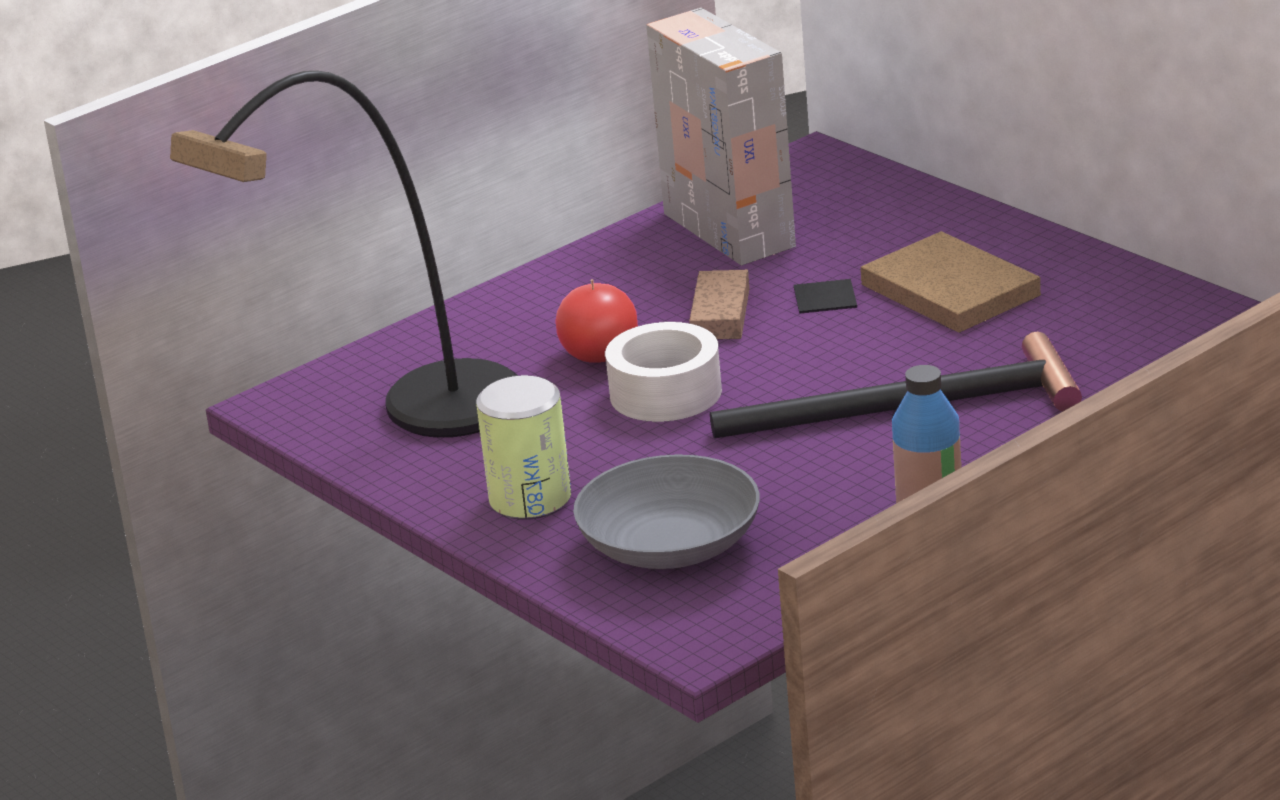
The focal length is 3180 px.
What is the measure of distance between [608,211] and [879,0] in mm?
432

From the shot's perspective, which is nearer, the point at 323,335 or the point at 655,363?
the point at 655,363

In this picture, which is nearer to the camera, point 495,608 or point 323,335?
point 323,335

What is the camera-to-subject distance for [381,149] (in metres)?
3.332

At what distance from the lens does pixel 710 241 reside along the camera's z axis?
10.723 ft

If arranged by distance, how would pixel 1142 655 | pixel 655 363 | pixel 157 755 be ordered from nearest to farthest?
1. pixel 1142 655
2. pixel 655 363
3. pixel 157 755

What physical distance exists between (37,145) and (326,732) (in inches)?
80.14

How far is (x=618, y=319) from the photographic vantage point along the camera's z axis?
3.033 metres

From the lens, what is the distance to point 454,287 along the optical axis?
136.30 inches

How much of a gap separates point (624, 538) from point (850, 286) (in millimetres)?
498

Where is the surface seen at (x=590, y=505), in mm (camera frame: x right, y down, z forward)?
(-43, 92, 2787)

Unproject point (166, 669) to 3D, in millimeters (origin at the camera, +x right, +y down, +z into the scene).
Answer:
(-502, 286, 3371)

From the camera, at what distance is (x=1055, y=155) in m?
3.208

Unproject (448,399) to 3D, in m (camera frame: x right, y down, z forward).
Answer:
(-0.180, 0.000, 2.998)

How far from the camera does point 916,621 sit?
2486 millimetres

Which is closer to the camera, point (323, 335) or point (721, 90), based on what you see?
point (721, 90)

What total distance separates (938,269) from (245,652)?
0.878 metres

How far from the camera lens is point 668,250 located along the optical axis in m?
3.270

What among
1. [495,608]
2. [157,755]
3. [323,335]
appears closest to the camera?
[323,335]

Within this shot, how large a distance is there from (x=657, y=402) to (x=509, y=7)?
0.622m

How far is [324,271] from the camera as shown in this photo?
3.336m

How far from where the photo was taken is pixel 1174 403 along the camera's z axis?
2616mm

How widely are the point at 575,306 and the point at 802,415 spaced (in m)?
0.263
